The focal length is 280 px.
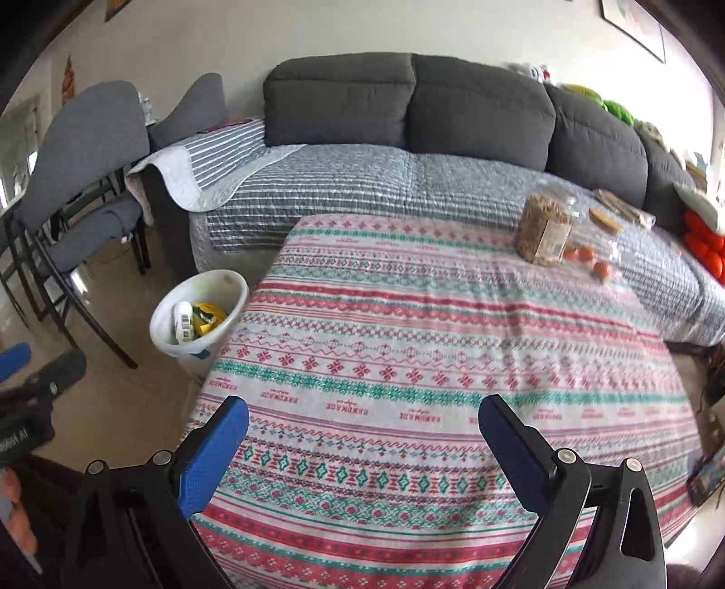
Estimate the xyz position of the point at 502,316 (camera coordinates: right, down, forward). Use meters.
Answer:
(0.191, -0.003, 0.353)

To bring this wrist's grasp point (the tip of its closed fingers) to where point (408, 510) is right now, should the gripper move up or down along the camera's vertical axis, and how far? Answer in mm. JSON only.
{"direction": "down", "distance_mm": 122}

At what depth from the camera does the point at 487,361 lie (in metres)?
0.301

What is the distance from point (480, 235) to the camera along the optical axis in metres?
0.495

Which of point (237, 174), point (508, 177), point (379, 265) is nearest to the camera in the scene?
point (379, 265)

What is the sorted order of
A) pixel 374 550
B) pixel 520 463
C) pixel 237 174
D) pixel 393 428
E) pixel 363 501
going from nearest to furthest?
pixel 520 463
pixel 374 550
pixel 363 501
pixel 393 428
pixel 237 174

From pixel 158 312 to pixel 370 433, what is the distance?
406mm

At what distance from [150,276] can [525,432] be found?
138.8 cm

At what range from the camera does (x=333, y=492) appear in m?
0.202

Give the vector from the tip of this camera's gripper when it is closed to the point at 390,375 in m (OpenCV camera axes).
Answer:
(0.027, 0.024, 0.162)

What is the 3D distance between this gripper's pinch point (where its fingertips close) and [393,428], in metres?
0.139

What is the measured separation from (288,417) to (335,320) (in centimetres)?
13.9

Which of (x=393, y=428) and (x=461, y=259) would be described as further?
(x=461, y=259)

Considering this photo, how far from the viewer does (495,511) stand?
0.179 meters

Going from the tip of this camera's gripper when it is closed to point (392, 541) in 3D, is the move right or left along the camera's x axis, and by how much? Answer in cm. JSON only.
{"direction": "right", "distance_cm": 2.1}

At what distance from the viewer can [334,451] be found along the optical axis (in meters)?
0.230

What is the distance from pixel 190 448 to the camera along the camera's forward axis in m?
0.069

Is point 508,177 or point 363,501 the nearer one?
point 363,501

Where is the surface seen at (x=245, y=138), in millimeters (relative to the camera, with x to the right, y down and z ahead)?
(-409, -621, 756)

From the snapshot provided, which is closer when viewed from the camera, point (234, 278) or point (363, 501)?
point (363, 501)

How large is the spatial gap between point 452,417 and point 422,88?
1.054 m

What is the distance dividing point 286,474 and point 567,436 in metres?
0.283

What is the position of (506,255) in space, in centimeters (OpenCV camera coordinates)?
(26.0, -11.6, 45.7)

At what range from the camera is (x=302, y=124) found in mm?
834

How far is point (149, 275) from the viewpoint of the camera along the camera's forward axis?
0.990 meters

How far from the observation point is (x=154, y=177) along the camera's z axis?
0.535 metres

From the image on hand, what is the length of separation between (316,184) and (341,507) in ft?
1.939
